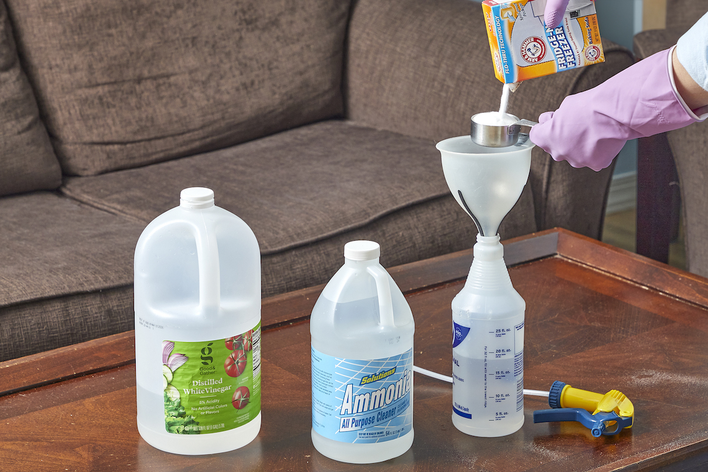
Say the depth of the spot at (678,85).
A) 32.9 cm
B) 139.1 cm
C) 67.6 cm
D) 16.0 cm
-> B
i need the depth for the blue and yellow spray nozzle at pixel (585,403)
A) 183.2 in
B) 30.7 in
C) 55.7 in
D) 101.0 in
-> C
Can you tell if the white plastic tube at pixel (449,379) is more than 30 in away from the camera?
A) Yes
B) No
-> A
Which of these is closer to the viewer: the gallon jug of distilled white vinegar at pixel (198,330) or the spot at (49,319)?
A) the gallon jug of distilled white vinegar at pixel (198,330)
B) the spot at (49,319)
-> A
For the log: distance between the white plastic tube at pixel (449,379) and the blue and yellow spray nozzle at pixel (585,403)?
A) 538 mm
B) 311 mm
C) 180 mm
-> C
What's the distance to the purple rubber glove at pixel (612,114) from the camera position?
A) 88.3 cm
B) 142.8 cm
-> B
